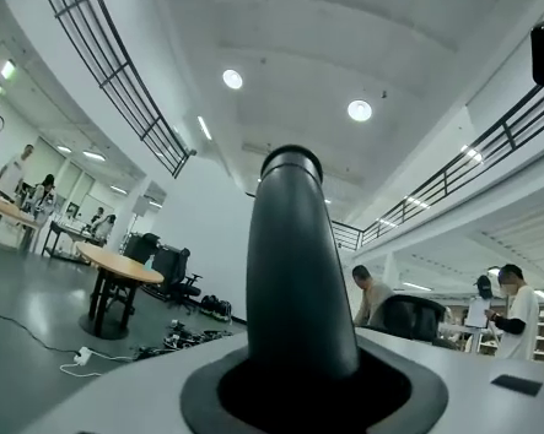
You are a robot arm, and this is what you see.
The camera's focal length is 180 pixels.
### Based on this photo, what's the distance between the spot at column 195, row 180 and the spot at column 181, row 86? Report lengths in meters. Tell me briefly.
It's about 2.63 meters.

### farther from camera: the spot at column 468, row 195 than the spot at column 144, row 171? Reply YES or NO.
NO

### Tell which is farther away: the spot at column 181, row 86 or the spot at column 418, row 151. Tell me briefly.
The spot at column 181, row 86 is more distant.

### So how far away from us is the spot at column 177, row 262 in this picture? Report lengths in meters. Tell me briefly.
The spot at column 177, row 262 sits about 3.65 meters away.

### how far away is the spot at column 198, row 243 from the camera in this shot
Report lengths in meters. Tell me briefly.
The depth is 4.42 meters.

### What is the true 3D distance from the spot at column 418, row 151 to the spot at column 177, row 262? Report lengths in meters. Tell me briefly.
roughly 5.84 meters

### Check whether the distance from the camera to the spot at column 195, row 180 exceeds 7 meters. Reply YES or NO.
NO

